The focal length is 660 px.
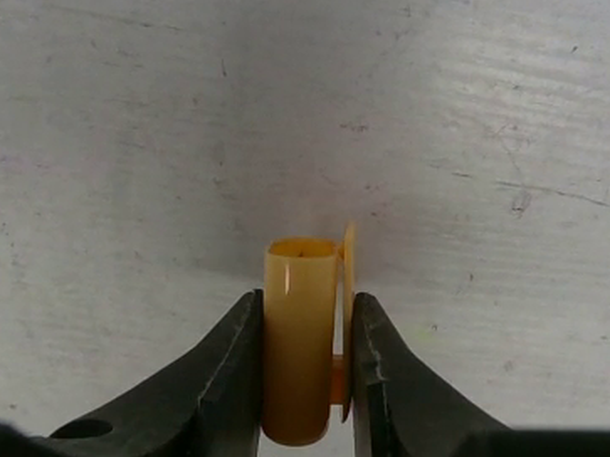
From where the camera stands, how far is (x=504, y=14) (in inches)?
4.79

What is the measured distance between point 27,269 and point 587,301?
0.137 meters

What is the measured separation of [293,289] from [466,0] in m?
0.063

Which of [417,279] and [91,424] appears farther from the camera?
[417,279]

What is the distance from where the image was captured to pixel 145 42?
0.131 metres

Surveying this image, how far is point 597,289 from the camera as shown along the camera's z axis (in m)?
0.154

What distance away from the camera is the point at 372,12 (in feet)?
0.406

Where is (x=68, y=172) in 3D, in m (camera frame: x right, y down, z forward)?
(-0.052, -0.012, 0.148)

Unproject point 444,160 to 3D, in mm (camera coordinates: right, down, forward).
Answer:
(30, -14, 139)

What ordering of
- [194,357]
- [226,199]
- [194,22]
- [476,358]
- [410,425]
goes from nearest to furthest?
[410,425] → [194,357] → [194,22] → [226,199] → [476,358]

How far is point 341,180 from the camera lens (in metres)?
0.144

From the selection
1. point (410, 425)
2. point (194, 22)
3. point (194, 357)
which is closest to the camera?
point (410, 425)

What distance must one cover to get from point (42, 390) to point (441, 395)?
0.137 m

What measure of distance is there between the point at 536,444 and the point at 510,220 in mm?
118

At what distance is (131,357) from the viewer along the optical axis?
17.8 centimetres

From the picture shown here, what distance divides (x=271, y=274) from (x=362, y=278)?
0.114 ft

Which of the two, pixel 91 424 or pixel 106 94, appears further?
pixel 106 94

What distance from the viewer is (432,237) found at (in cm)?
15.0

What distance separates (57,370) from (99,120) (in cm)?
7.9

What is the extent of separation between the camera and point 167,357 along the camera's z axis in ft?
0.582

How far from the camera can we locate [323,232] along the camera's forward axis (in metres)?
0.152

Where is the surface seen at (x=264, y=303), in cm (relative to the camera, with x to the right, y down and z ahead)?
(-0.8, 1.5, 13.2)

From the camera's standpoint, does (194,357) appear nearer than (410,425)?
No
